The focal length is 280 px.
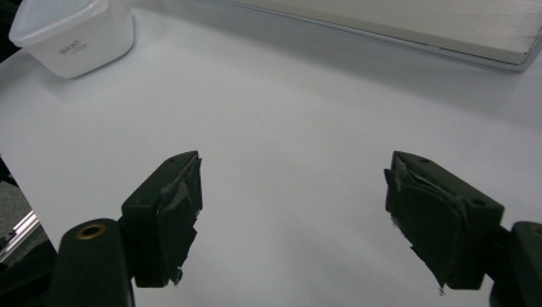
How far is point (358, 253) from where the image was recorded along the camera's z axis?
0.16m

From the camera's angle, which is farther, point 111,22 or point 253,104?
point 111,22

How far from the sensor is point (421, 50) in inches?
8.82

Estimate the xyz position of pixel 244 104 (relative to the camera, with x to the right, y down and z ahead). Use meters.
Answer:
(-0.023, -0.043, 0.246)

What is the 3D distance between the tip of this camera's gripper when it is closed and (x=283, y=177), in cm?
8.8

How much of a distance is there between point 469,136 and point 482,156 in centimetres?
1.6

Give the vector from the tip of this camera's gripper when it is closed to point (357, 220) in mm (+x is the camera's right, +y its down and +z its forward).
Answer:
(45, 35, 59)

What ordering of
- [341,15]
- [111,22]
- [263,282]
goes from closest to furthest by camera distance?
[263,282], [341,15], [111,22]

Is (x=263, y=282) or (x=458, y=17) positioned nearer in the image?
(x=263, y=282)

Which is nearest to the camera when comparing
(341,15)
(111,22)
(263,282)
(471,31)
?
(263,282)

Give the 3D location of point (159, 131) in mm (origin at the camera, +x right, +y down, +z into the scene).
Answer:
(-102, -20, 255)

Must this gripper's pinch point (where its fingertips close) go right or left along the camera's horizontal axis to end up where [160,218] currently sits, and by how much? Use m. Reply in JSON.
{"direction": "left", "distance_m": 0.036}

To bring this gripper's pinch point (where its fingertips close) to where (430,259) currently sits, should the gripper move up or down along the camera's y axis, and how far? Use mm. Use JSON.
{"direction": "down", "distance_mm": 24}

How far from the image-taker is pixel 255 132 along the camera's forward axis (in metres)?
0.23

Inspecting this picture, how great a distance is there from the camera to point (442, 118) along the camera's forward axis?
0.625 feet

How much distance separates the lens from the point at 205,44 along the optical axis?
0.31 meters

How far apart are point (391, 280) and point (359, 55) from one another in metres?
0.18

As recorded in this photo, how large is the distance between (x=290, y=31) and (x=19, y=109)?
1.094 feet

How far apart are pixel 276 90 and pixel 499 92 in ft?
0.53

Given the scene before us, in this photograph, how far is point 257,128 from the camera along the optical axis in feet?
0.75

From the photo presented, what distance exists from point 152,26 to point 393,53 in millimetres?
295

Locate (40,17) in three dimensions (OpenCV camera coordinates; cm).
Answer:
(-25.1, -14.8, 30.1)

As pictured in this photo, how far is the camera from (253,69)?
26.5 cm

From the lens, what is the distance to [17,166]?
10.94 inches

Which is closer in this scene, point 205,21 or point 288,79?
point 288,79

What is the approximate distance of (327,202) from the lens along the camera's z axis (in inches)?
7.16

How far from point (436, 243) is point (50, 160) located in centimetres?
32.8
